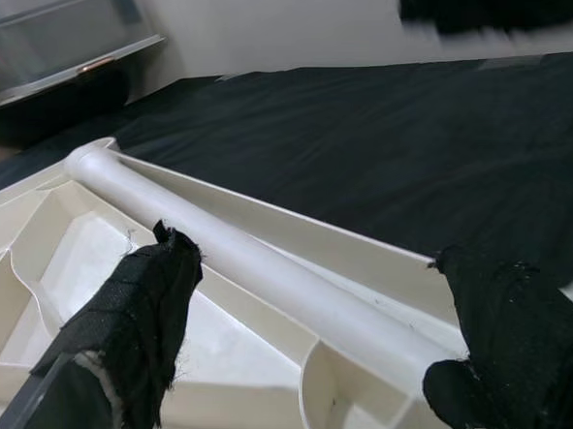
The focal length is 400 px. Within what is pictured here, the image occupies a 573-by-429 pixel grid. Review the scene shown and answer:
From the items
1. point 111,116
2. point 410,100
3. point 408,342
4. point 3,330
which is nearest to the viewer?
point 408,342

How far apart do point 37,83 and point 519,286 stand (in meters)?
0.738

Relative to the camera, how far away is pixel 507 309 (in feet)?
0.237

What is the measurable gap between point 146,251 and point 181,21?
2.528ft

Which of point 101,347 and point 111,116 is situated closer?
point 101,347

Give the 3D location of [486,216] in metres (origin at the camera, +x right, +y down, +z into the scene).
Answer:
(0.107, 0.001, 0.209)

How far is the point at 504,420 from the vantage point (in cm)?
7.4

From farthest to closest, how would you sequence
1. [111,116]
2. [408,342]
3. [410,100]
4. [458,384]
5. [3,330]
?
[111,116]
[410,100]
[3,330]
[408,342]
[458,384]

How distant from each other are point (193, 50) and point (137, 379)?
2.576 feet

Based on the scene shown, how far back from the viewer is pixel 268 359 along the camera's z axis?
16.0 cm

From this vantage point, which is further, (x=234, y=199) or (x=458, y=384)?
(x=234, y=199)

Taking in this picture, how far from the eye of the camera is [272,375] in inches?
6.05

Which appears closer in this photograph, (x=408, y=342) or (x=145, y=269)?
(x=145, y=269)

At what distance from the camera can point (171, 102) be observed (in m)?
0.695

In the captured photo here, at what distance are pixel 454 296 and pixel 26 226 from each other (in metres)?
0.284

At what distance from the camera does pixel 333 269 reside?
0.190 m

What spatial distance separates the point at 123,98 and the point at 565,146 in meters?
0.736

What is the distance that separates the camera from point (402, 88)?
40.5 centimetres

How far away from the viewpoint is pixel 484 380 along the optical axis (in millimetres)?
80

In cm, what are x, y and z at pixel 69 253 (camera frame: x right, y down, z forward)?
(-15.2, 2.7, 28.2)

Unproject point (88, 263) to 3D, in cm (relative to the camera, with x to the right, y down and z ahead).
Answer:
(-13.0, 3.3, 26.4)

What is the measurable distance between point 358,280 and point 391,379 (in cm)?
6.0

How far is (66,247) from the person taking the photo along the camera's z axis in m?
0.289
